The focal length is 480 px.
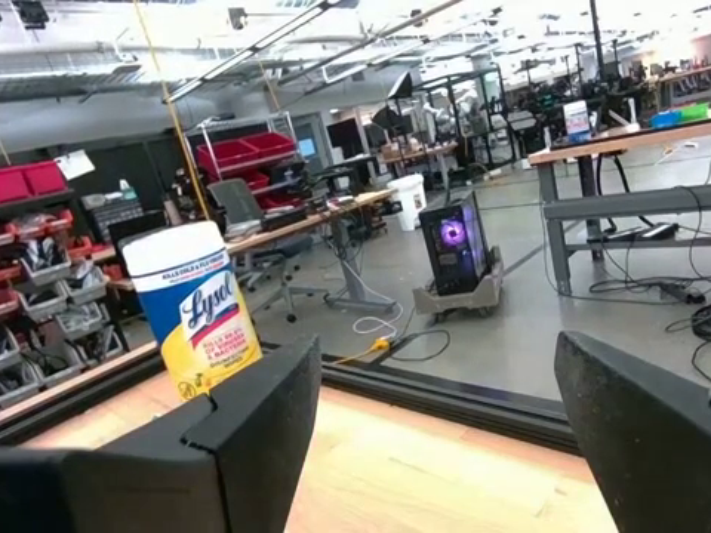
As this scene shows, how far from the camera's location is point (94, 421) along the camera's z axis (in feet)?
2.117

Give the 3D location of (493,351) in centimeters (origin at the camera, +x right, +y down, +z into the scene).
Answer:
(63.8, 39.1, 217.3)

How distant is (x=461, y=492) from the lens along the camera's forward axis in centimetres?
33.6

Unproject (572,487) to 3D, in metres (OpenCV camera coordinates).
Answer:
(0.144, 0.147, 0.308)

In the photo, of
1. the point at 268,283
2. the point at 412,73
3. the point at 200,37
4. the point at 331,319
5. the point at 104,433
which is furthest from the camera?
the point at 412,73

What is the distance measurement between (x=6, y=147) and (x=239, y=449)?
525.4cm

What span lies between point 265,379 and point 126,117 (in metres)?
5.274

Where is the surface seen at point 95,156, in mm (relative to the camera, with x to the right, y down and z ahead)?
(-2229, -950, 4322)

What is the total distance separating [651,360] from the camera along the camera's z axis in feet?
5.786

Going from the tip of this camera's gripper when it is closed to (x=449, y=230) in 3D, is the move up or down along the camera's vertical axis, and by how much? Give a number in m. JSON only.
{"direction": "up", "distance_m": 0.207}

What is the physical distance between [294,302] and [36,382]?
1927 mm

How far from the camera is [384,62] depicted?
488.5cm

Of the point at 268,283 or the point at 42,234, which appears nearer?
the point at 42,234

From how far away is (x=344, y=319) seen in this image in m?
3.119

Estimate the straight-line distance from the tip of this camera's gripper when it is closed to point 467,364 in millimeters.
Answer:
2114

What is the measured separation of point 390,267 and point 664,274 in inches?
77.61

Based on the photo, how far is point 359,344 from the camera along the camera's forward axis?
2.670 m

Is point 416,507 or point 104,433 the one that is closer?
point 416,507

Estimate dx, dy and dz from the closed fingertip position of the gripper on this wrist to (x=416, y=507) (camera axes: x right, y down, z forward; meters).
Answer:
(0.025, 0.150, 0.227)

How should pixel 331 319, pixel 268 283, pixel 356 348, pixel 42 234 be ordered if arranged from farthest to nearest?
pixel 268 283 > pixel 331 319 > pixel 356 348 > pixel 42 234

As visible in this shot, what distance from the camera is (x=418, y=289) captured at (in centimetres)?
270.4

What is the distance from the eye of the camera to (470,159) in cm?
479.9

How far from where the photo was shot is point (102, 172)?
4350mm

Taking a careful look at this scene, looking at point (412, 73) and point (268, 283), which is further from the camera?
point (412, 73)

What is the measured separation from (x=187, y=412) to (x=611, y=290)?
272.1 centimetres

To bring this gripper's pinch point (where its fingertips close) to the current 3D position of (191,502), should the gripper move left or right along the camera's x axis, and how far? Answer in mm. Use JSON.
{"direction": "left", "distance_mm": 37}

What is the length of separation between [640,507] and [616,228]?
292.8 cm
